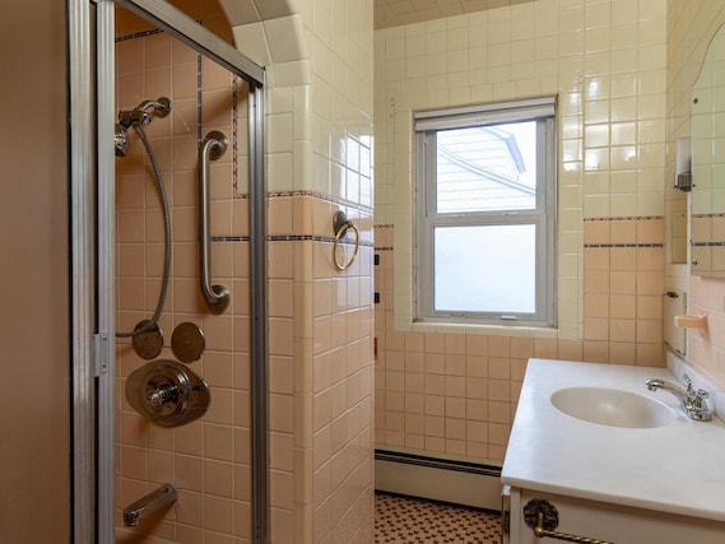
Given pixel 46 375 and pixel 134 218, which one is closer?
pixel 46 375

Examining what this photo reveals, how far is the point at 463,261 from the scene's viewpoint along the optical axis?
8.16 ft

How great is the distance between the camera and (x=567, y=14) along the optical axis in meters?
2.14

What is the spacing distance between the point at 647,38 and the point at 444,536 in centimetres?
256

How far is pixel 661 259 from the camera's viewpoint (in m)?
2.01

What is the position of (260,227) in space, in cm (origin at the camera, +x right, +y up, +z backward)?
(-30, 13, -131)

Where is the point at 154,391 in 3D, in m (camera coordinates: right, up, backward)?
(-0.70, -0.40, -1.50)

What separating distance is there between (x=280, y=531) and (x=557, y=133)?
6.95 feet

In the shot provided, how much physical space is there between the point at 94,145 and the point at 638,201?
7.14 ft

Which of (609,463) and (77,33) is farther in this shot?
(609,463)

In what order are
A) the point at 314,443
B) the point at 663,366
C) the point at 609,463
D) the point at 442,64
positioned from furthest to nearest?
the point at 442,64
the point at 663,366
the point at 314,443
the point at 609,463

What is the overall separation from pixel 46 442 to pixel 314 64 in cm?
112

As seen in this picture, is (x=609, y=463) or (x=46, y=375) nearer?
(x=46, y=375)

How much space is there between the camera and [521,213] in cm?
235

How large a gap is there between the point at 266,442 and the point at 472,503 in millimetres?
1503

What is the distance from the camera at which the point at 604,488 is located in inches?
36.6

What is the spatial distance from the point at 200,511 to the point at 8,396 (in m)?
0.93

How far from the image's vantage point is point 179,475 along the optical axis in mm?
1460

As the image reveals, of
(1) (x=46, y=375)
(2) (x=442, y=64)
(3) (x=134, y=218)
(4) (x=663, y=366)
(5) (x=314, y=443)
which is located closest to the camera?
(1) (x=46, y=375)

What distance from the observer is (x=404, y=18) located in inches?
93.5

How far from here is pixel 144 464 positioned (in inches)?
59.8

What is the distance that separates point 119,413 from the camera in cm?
150

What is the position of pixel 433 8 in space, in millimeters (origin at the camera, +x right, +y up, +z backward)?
(374, 1377, -2275)
